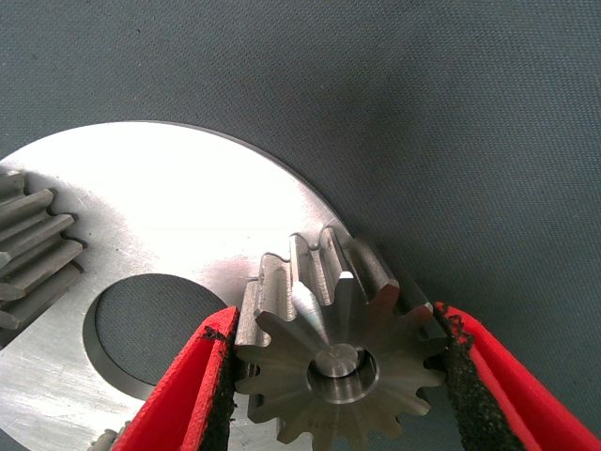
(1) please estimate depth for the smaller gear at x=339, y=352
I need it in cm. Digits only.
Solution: 8.3
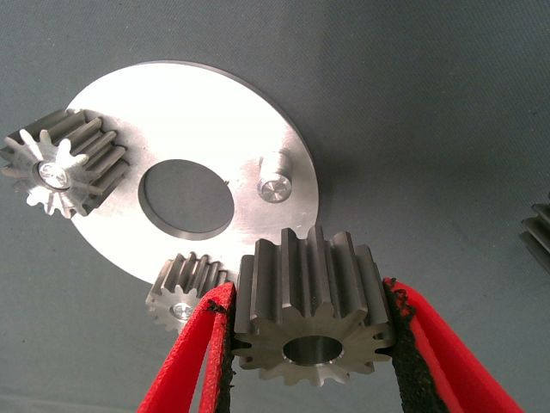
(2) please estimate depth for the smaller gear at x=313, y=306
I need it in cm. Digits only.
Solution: 7.7
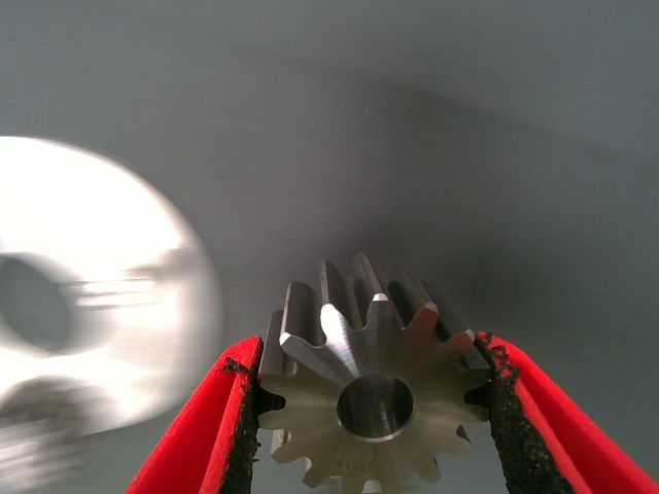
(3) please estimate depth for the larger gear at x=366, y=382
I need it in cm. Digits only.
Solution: 8.2
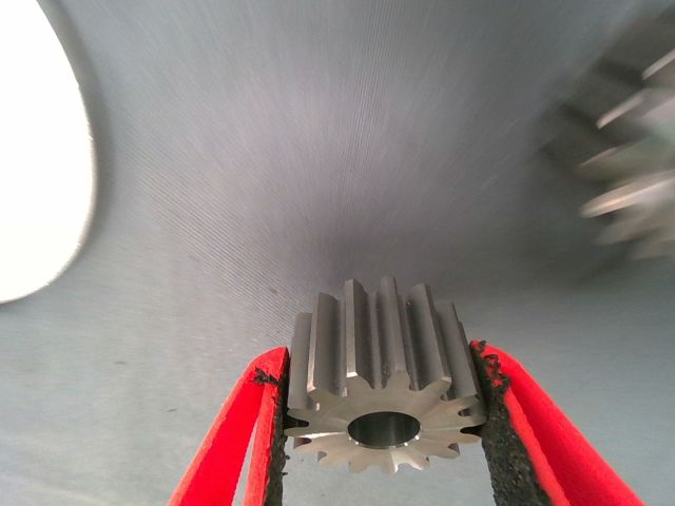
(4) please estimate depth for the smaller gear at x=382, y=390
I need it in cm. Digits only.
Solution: 7.5
